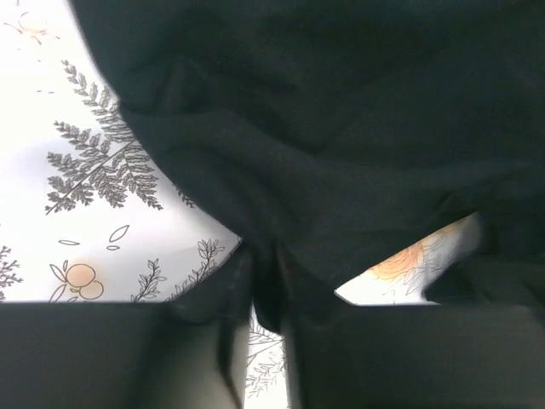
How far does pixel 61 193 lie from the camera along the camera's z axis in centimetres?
12.2

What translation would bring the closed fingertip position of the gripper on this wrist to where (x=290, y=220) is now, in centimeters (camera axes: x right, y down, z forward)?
(1.3, -1.2, 0.5)

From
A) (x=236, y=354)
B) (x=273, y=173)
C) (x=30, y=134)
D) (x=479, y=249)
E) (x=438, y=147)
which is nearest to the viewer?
(x=236, y=354)

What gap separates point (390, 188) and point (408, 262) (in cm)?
4.9

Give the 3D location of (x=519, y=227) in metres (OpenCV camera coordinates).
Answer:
(0.156, 0.012, 0.202)

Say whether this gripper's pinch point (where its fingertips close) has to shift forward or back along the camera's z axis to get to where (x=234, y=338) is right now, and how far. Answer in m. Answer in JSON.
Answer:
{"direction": "back", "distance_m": 0.073}

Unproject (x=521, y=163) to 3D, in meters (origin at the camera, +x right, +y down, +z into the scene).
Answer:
(0.145, -0.025, 0.187)

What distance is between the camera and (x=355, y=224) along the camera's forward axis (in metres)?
0.166

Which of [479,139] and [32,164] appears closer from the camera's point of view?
[32,164]

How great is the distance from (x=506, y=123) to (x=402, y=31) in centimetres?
8.6

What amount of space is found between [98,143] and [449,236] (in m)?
0.191

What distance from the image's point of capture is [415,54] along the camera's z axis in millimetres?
165

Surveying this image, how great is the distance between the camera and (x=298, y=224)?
15.6 centimetres

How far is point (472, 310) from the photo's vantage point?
3.2 centimetres

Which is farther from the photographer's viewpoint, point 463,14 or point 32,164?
point 463,14

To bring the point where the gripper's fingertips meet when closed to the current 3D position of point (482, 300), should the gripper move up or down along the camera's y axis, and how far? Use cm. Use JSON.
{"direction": "down", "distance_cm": 3.2}

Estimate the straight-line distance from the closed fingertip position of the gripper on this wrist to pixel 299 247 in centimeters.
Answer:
1.9

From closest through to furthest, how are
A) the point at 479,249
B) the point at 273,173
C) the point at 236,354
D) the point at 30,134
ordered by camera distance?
1. the point at 236,354
2. the point at 30,134
3. the point at 273,173
4. the point at 479,249

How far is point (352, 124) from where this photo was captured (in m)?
0.161

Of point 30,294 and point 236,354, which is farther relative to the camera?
point 30,294

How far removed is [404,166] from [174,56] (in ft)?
0.400

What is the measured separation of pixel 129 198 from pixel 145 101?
0.124ft

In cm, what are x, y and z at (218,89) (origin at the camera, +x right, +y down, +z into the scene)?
(-1.9, -4.8, 13.6)

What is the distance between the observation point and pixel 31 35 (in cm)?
11.0

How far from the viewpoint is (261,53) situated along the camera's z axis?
0.138 metres

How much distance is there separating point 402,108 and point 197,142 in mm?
106

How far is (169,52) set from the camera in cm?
12.4
